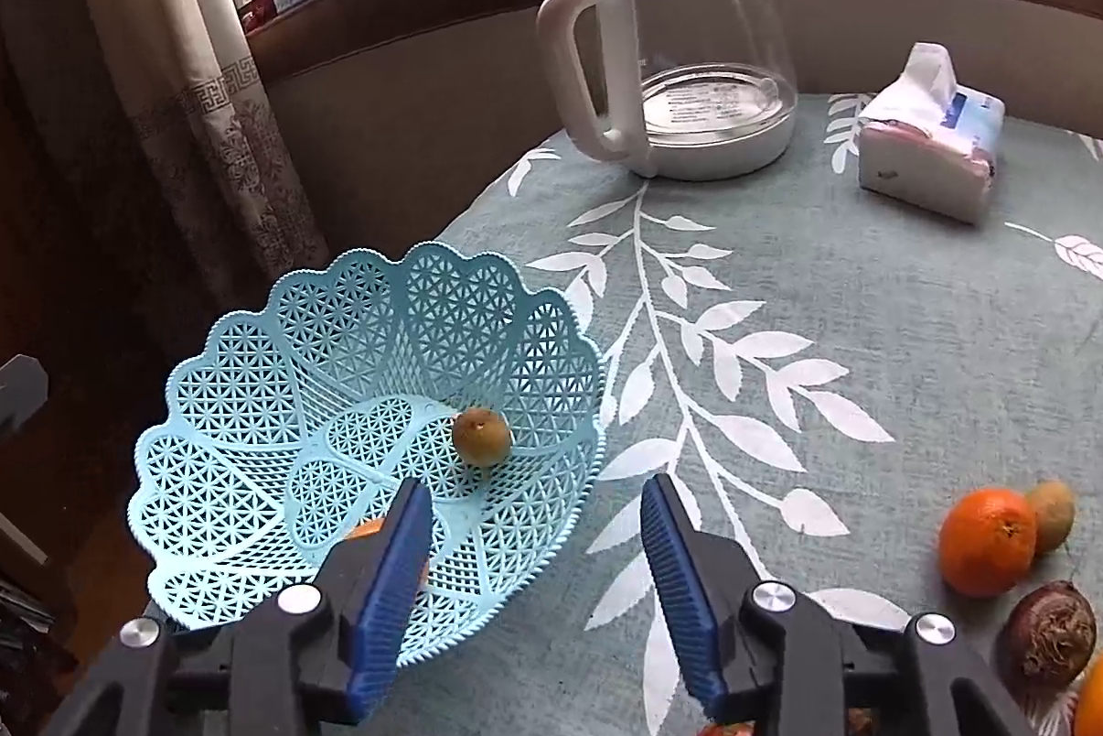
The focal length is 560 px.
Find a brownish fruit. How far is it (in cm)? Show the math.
Position in the image: (483, 438)
Edge pixels: (481, 407), (481, 467)
Apparent size = 467 − 407 = 60 px
Actual size ≈ 2.6 cm
Distance from the camera = focal length × actual size / apparent size = 560 × 2.6 / 60 = 24.3 cm
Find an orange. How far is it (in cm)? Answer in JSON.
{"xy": [986, 541], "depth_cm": 13.4}
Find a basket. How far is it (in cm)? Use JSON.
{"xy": [310, 405], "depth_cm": 28.7}
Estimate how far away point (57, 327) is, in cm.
117.3
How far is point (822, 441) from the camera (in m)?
0.21
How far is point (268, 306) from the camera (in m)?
0.28
